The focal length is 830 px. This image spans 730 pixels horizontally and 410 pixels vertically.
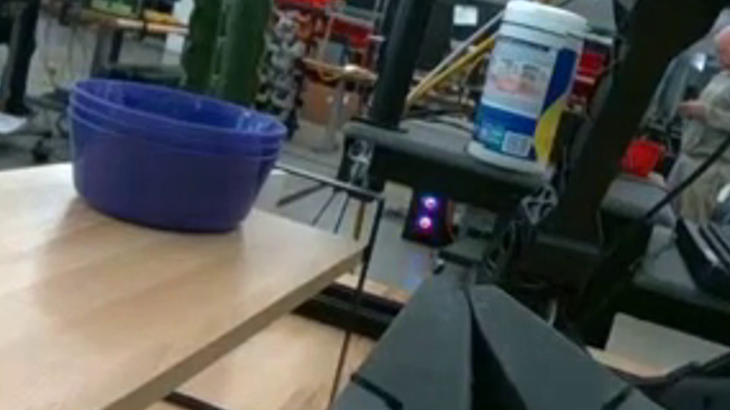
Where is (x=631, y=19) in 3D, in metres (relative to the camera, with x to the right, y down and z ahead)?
(0.204, -0.143, 0.623)

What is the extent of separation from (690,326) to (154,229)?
0.712m

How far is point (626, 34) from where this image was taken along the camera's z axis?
0.633 metres

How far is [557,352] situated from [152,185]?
37.9 centimetres

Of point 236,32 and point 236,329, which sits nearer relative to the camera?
point 236,329

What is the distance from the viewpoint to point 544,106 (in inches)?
39.38

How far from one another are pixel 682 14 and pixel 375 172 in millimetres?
531

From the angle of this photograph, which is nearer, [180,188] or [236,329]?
[236,329]

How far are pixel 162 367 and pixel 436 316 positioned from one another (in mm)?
226

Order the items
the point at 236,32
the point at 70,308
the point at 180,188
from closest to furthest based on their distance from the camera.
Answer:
the point at 70,308
the point at 180,188
the point at 236,32

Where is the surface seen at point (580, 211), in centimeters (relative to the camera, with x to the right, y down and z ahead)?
(18.2, 0.5, 69.6)

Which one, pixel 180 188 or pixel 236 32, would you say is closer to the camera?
pixel 180 188

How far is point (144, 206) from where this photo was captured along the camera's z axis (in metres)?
0.441

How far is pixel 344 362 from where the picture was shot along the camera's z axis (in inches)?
26.96

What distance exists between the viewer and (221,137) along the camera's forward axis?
1.436 feet

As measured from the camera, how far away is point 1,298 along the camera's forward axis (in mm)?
320

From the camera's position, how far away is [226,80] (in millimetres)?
701

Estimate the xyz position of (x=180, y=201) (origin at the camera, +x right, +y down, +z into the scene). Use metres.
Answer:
(-0.097, -0.002, 0.444)

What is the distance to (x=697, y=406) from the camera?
34.3cm

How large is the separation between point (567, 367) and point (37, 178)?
46.1cm

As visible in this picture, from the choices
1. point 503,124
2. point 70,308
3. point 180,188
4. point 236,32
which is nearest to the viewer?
point 70,308

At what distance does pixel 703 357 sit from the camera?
94.8 centimetres

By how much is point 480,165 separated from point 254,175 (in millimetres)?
585
